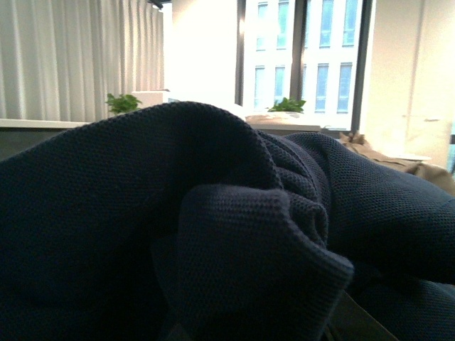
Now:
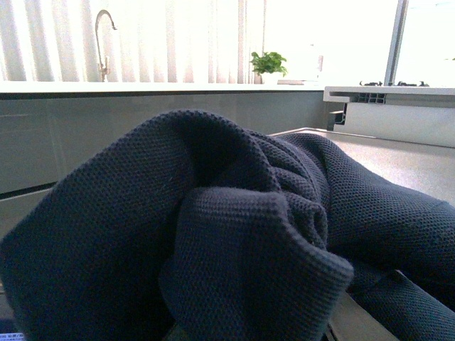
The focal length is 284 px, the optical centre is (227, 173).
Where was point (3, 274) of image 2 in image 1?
out of view
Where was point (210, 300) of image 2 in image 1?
on the gripper
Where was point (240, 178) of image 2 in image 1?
moved
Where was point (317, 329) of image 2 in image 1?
on the gripper
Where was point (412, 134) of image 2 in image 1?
hidden
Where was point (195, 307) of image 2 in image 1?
on the gripper
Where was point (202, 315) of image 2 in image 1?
on the gripper
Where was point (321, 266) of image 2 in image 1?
on the gripper
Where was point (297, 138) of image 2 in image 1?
on the gripper
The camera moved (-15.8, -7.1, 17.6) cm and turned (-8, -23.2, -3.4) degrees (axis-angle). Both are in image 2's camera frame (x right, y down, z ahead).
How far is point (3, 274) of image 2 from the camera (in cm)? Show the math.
Same point in image 1: out of view, so can't triangulate
Estimated depth ≈ 6.2 cm
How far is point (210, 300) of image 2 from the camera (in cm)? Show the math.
Same point in image 1: it moves with the camera, so can't triangulate
Estimated depth ≈ 6.0 cm
